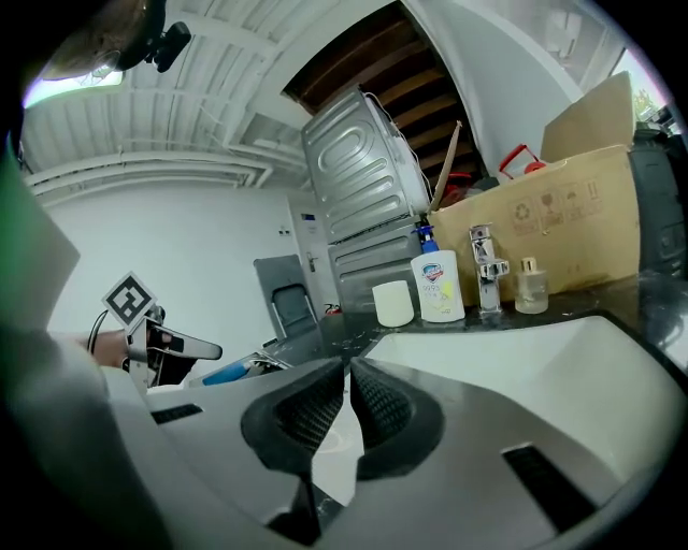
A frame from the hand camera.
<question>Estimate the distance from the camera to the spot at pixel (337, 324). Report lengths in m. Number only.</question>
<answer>0.48</answer>
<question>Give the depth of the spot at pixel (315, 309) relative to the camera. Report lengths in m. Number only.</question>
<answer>2.61</answer>
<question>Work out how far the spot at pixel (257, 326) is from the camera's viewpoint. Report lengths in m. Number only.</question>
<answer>1.85</answer>
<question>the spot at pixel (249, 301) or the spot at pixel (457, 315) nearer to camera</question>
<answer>spot at pixel (457, 315)</answer>
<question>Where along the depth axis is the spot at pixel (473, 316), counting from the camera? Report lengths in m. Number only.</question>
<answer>0.28</answer>
